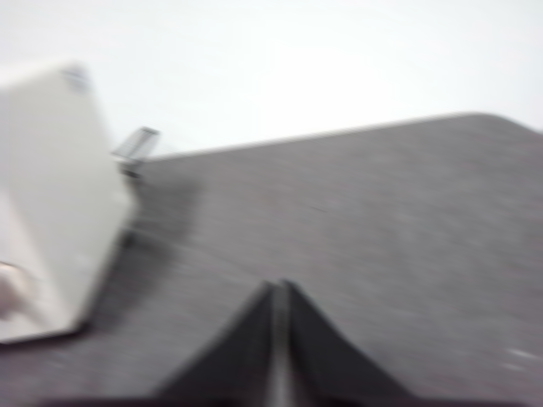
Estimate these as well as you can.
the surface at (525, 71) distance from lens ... 27.6 inches.
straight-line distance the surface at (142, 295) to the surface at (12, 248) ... 5.3 inches.
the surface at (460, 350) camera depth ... 10.6 inches.
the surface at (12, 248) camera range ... 10.1 inches.
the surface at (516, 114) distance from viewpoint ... 29.1 inches.
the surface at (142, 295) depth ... 14.4 inches.
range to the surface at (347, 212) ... 18.0 inches.
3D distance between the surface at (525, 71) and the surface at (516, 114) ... 3.2 inches.
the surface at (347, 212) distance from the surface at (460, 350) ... 8.4 inches.
